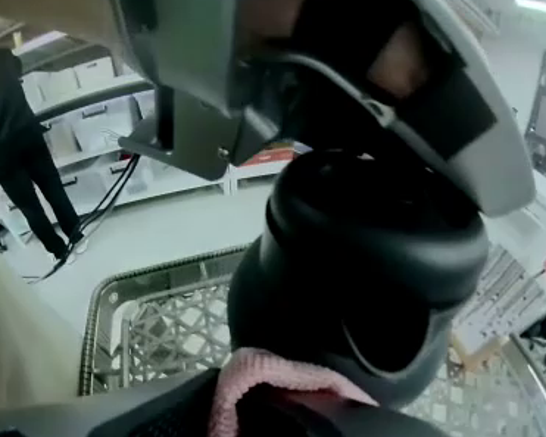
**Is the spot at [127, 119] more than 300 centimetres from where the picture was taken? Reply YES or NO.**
NO.

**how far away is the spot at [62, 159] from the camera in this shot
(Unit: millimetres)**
1125 millimetres.

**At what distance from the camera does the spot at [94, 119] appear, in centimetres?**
111.3 centimetres.

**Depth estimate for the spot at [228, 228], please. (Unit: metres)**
1.600 metres.

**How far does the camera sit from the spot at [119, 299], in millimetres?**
266 millimetres.

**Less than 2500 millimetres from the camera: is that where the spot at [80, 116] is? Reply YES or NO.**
YES.

